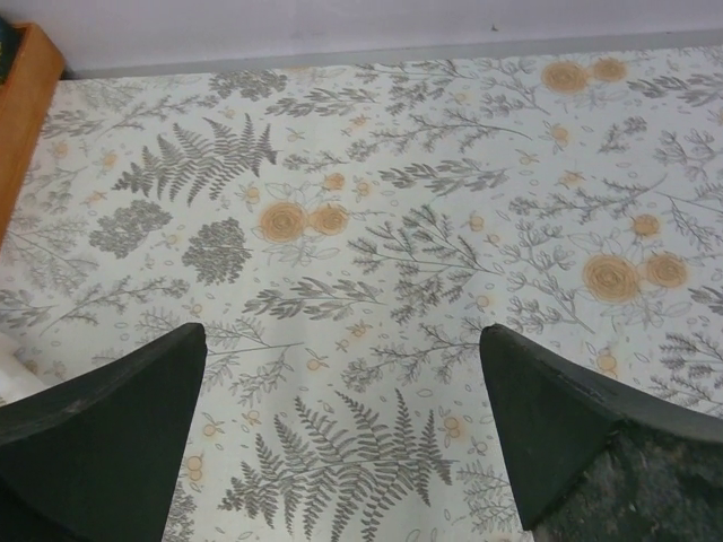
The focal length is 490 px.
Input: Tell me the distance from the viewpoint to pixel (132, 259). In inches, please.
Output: 16.2
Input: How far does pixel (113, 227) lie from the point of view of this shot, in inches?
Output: 16.8
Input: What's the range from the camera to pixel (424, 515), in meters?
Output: 0.313
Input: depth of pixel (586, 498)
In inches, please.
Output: 3.4
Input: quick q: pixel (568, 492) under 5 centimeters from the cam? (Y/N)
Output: N
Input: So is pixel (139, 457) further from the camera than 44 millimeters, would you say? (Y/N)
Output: Y
